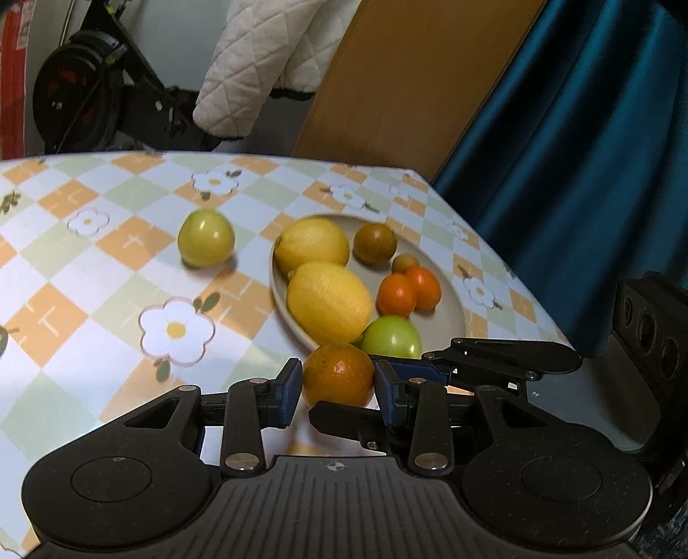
If I'm looking through this camera, how far away is the spot at (210, 247)? 0.23 m.
Report the depth value at the spot at (176, 353). About 0.19 m.
please estimate depth for the spot at (282, 142) About 1.16 m from the camera.
Looking at this photo, is the spot at (368, 362) farther from the camera than the spot at (548, 114)? no
Please determine whether the spot at (213, 454) is closer to the camera than the spot at (512, 292). yes
